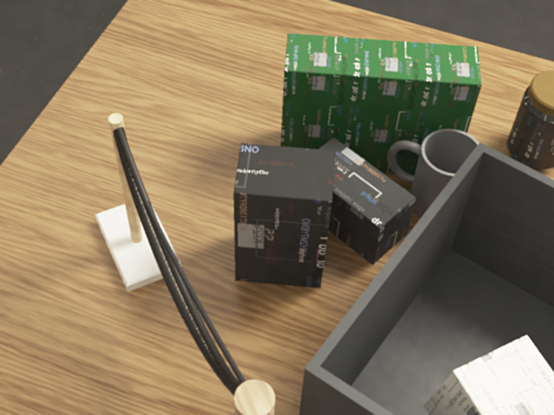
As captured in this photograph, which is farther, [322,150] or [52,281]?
[52,281]

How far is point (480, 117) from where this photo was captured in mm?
1086

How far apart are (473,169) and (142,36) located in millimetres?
534

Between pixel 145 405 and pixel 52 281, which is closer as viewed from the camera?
pixel 145 405

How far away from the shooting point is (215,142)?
3.440 ft

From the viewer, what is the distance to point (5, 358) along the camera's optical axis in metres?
0.866

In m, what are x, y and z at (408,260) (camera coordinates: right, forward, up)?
(0.119, 0.777, -0.048)

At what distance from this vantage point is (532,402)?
2.369ft

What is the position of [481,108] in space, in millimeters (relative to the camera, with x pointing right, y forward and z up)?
(262, 1095, 127)

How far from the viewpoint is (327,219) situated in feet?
2.705

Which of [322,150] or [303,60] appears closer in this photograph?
[322,150]

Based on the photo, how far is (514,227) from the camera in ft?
2.857

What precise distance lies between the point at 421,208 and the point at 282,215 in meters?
0.216

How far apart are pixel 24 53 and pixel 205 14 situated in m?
0.998

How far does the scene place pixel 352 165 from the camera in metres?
0.939

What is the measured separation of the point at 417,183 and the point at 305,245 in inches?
6.80

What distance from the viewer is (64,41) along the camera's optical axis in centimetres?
207.4

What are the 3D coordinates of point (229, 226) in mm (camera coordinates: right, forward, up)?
(-54, 972, -22)

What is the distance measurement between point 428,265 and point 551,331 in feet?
0.487

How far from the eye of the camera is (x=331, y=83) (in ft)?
2.993

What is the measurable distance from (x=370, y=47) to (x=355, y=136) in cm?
10.4
